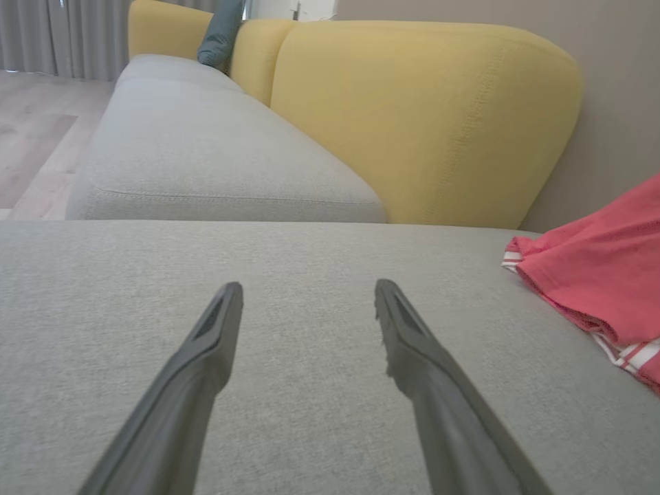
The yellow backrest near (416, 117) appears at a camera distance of 27.0 inches.
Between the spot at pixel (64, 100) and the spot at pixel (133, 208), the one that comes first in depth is the spot at pixel (133, 208).
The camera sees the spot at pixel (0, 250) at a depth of 9.5 inches.
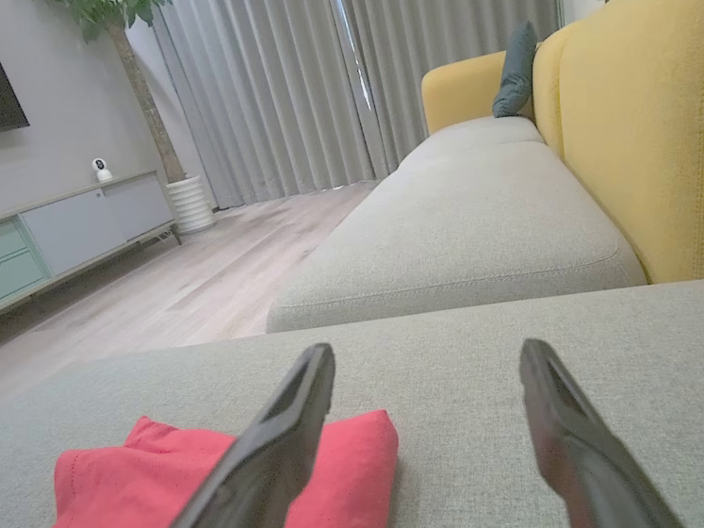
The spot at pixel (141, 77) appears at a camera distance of 137.2 inches.
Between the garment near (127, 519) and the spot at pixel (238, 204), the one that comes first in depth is the garment near (127, 519).
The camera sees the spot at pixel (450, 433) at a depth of 10.4 inches.
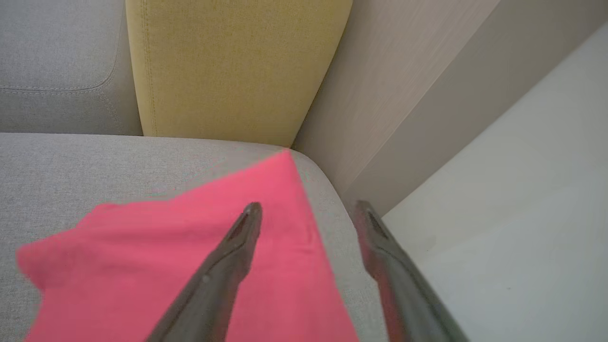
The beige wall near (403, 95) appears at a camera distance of 12.2 inches.
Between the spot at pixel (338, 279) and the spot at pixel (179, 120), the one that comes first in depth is the spot at pixel (338, 279).
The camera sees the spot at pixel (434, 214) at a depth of 17.7 inches.
